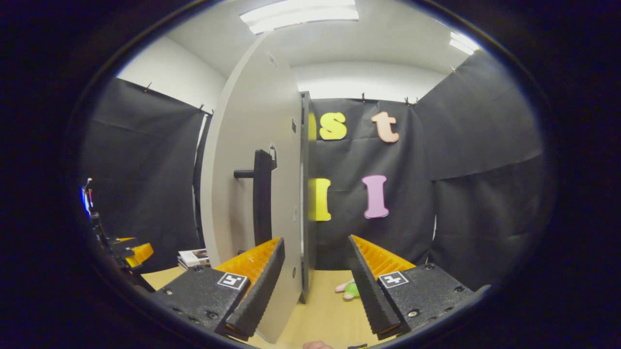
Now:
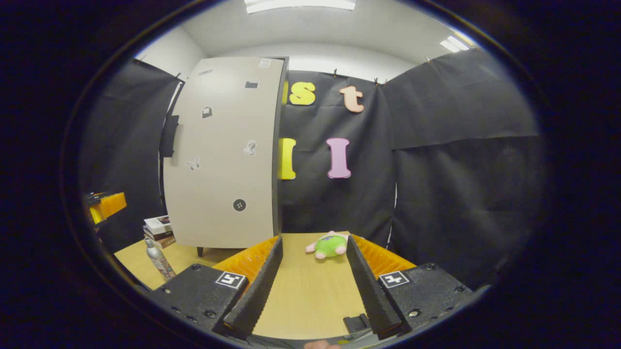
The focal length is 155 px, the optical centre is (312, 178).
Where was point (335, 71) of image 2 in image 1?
[362, 95]
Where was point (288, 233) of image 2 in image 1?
[323, 271]
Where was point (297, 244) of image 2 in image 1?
[327, 283]
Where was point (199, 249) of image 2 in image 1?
hidden
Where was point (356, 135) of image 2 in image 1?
[393, 170]
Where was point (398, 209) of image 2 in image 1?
[436, 242]
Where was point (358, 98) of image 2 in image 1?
[391, 125]
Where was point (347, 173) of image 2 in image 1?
[385, 212]
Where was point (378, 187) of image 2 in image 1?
[417, 223]
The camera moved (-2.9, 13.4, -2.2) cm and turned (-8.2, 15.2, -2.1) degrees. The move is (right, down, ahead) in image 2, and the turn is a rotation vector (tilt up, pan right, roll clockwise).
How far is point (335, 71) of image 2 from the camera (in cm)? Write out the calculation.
Match in image 1: (362, 95)
Lens distortion: too large to triangulate
Depth by eye ≈ 94.1 cm
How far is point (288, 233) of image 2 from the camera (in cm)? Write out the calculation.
Match in image 1: (323, 271)
Lens distortion: too large to triangulate
Depth by eye ≈ 83.7 cm
